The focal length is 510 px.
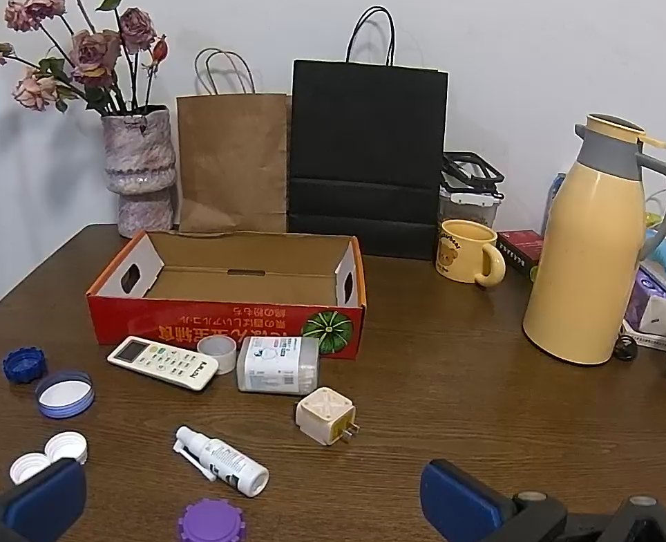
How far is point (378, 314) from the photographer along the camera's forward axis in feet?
2.314

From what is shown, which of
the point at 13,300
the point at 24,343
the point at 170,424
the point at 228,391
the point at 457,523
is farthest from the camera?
the point at 13,300

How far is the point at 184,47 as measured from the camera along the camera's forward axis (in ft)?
2.851

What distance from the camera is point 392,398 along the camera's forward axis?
54.1 centimetres

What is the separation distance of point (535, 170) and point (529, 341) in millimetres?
418

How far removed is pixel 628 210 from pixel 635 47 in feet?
1.703

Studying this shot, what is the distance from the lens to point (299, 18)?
0.844m

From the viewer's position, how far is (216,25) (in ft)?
2.793

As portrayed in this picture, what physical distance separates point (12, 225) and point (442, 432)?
104.1 centimetres

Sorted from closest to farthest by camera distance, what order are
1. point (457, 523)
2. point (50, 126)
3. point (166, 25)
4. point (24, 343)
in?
point (457, 523)
point (24, 343)
point (166, 25)
point (50, 126)

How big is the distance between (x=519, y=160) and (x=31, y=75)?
0.878 meters

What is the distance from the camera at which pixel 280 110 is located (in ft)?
2.846

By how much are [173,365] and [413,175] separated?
0.510m

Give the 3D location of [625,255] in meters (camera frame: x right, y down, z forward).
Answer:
(0.365, -0.031, 0.564)

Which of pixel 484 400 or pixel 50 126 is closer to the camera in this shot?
pixel 484 400

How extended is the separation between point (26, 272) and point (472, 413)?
1050 millimetres

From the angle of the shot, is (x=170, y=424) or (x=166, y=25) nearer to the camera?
(x=170, y=424)

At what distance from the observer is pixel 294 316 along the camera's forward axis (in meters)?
0.572

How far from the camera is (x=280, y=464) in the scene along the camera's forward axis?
0.441m

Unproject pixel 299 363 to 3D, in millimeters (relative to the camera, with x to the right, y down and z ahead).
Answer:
(-34, 93, 514)

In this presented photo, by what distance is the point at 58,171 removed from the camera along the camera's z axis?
0.972 m

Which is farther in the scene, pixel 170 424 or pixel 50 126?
pixel 50 126

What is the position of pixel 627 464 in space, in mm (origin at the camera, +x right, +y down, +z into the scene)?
(327, 191, 459)
